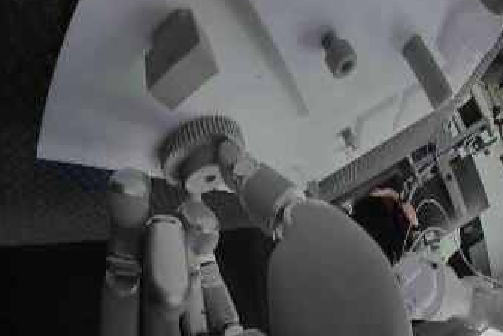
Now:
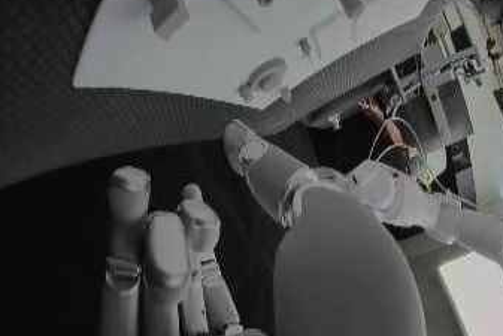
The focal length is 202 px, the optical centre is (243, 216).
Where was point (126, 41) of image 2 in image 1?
[111, 100]
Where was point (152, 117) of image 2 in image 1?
[156, 205]
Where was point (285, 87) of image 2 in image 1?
[314, 180]
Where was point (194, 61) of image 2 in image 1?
hidden
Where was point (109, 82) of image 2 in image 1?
[91, 159]
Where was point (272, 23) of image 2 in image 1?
[327, 105]
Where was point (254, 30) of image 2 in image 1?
[299, 113]
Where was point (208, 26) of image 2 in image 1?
[241, 97]
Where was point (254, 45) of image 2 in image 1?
[294, 132]
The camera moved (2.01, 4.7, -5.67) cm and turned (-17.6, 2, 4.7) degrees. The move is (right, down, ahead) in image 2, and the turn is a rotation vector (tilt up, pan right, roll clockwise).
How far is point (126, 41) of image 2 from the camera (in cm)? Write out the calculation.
Same point in image 1: (111, 100)
Lens distortion: too large to triangulate
Depth by eye ~ 11.5 cm
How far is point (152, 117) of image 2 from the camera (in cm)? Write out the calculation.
Same point in image 1: (156, 205)
Lens distortion: too large to triangulate
Depth by eye ~ 25.1 cm
